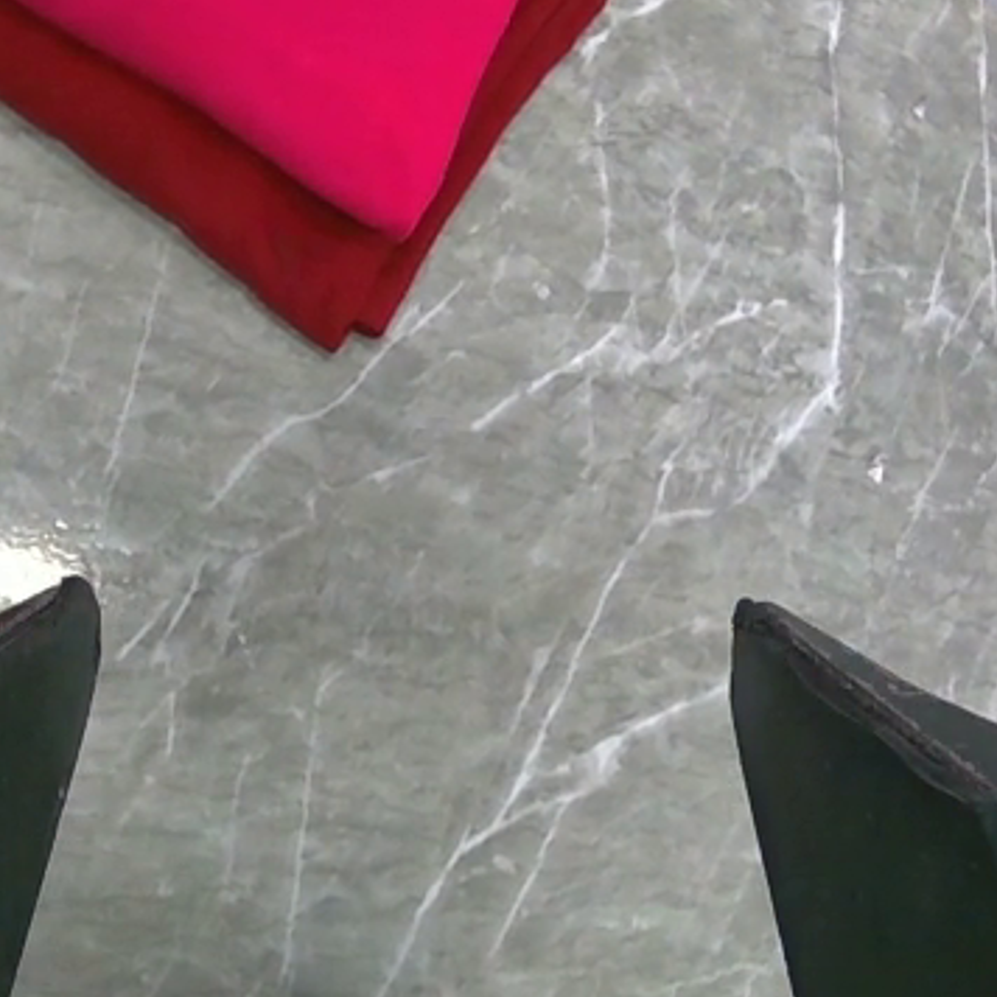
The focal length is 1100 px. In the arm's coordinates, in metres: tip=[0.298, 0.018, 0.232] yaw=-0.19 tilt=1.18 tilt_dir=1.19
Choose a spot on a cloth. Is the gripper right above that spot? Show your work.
Cloth: pixel (320, 270)
Going straight down, the gripper lands at: (153, 704)
Error right in the image ≈ 0.040 m
Error up in the image ≈ 0.145 m
Image right, in the arm's axes = (cos(yaw), sin(yaw)) = (cos(-0.19), sin(-0.19)) = (0.982, -0.189)
Image up, in the arm's axes = (-sin(yaw), cos(yaw)) = (0.189, 0.982)
Move = error right × image right + error up × image up = 0.040 × (0.982, -0.189) + 0.145 × (0.189, 0.982) = (0.067, 0.135) m
New position = tip + move = (0.298, 0.018) + (0.067, 0.135) = (0.365, 0.153) m
Length of the move = √(0.067² + 0.135²) = 0.151 m
Lined up (within 0.02 m)? 0.151 ≥ 0.02, so no
